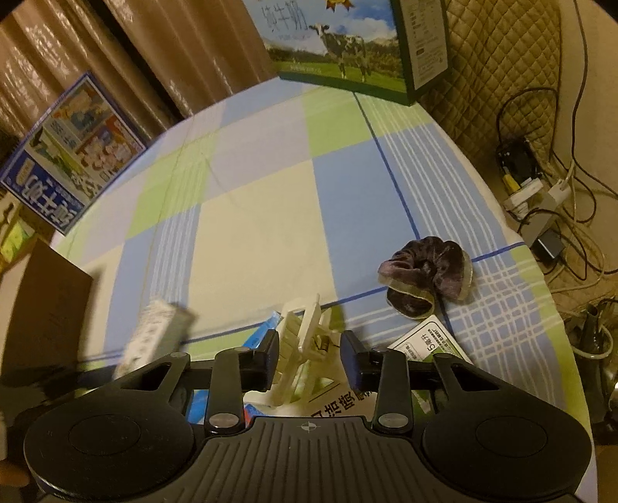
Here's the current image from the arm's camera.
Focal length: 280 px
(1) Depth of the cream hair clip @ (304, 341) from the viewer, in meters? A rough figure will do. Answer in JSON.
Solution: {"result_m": 0.15}
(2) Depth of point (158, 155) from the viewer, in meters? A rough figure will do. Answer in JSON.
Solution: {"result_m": 0.45}
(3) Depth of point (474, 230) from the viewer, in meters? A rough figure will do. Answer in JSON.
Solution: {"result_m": 0.21}
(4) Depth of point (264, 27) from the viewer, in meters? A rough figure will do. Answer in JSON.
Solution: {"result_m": 0.33}
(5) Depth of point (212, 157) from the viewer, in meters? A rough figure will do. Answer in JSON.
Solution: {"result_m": 0.38}
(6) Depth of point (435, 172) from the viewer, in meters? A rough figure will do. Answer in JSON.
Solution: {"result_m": 0.25}
